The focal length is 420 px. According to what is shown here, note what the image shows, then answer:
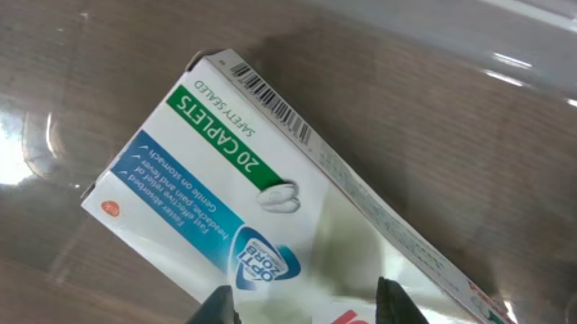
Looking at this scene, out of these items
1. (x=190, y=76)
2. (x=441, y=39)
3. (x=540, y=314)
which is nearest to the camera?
(x=190, y=76)

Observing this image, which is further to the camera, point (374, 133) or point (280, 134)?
point (374, 133)

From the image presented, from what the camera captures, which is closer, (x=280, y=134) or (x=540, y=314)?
(x=280, y=134)

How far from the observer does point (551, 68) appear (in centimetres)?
11.5

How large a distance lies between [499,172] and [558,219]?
0.024 metres

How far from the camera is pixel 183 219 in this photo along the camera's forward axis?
0.332ft

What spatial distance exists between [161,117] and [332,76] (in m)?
0.051

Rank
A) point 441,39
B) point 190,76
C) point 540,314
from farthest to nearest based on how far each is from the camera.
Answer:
point 540,314 → point 441,39 → point 190,76

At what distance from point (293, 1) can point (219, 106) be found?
42 millimetres

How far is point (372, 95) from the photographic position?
0.121 meters

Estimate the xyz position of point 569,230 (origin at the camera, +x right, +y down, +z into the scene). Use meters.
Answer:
(0.086, 0.021, 0.127)

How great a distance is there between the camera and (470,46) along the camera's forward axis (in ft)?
0.378

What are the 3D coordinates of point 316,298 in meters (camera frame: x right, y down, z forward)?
(0.007, 0.033, 0.100)

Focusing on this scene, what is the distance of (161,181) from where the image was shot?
9.9 centimetres

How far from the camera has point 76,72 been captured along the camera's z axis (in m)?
0.125

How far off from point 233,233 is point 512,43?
91 mm

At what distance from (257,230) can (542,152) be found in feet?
0.286

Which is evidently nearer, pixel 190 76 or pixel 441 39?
pixel 190 76

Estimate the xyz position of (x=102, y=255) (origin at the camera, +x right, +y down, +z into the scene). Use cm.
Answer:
(-6.4, 3.2, 14.2)

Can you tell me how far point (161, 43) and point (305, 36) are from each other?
0.138 ft

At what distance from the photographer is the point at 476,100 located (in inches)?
4.68

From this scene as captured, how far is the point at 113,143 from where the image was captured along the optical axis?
0.428 feet

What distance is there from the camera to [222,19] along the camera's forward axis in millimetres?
118
